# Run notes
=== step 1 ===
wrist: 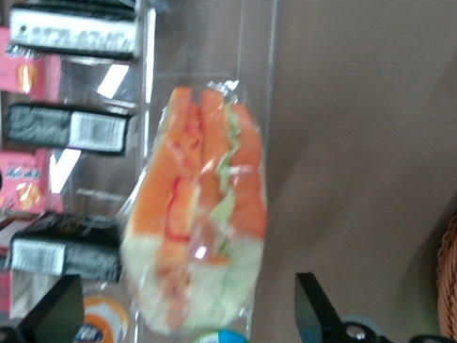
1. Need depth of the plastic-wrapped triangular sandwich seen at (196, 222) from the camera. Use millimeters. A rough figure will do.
~124 mm
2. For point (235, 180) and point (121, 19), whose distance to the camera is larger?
Point (121, 19)
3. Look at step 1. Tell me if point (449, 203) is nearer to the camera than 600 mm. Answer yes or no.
Yes
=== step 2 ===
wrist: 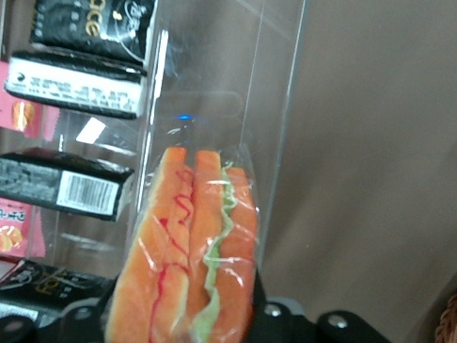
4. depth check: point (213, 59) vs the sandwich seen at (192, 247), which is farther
Point (213, 59)
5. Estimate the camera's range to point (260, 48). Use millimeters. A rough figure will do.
~334 mm
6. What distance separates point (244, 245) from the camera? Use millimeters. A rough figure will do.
~131 mm
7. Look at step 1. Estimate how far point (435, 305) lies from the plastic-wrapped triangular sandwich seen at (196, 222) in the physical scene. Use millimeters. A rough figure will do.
~415 mm
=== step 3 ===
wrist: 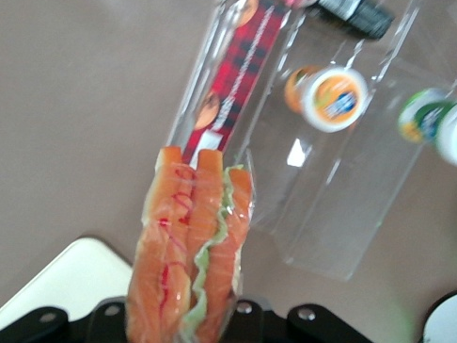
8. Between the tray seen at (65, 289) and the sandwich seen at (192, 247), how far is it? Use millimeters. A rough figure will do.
~513 mm
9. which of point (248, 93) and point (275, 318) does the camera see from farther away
Point (248, 93)
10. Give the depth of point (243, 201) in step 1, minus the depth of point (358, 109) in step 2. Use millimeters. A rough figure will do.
-220 mm
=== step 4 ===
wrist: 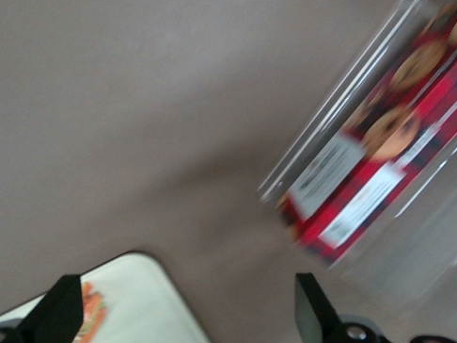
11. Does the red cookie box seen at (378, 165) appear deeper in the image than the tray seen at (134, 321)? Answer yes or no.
No
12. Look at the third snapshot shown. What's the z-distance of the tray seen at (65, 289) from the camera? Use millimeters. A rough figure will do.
~553 mm
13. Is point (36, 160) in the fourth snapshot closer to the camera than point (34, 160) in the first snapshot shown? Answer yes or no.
No
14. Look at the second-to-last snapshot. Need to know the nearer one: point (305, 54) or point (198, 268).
Point (198, 268)
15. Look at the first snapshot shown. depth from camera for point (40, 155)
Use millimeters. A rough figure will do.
~297 mm
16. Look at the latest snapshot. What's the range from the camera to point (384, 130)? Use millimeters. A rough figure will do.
~281 mm
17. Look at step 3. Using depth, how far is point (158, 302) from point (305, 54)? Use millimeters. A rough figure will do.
~407 mm
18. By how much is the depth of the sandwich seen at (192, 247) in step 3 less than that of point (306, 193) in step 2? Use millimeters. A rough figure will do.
236 mm
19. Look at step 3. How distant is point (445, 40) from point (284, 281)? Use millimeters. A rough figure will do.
~418 mm
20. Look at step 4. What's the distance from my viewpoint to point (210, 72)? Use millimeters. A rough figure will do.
~361 mm
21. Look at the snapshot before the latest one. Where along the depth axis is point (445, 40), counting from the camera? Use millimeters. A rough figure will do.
~485 mm
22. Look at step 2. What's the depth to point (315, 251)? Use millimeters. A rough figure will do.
~373 mm
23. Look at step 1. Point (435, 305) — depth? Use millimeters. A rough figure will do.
~428 mm
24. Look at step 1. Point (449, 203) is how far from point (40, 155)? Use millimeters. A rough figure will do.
~413 mm
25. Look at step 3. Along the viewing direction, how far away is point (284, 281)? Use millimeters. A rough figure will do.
~588 mm
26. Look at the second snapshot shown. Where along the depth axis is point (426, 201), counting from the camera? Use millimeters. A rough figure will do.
~371 mm
